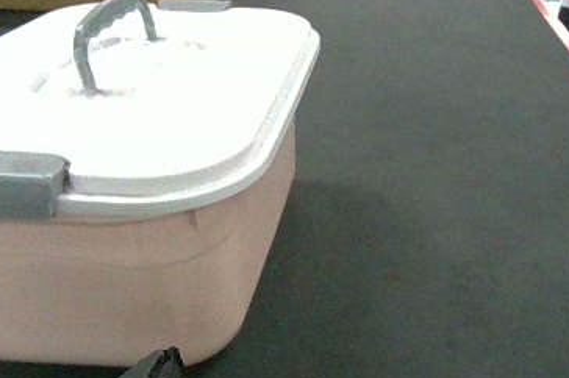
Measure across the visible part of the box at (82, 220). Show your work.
Physical size ≈ 22.3 cm
Opposite edges: (74, 363), (94, 8)
Size in pixels = √((94 - 74)² + (363 - 8)²) = 356 px
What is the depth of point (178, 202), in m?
0.299
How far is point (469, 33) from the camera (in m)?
1.119
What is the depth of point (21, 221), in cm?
31.7
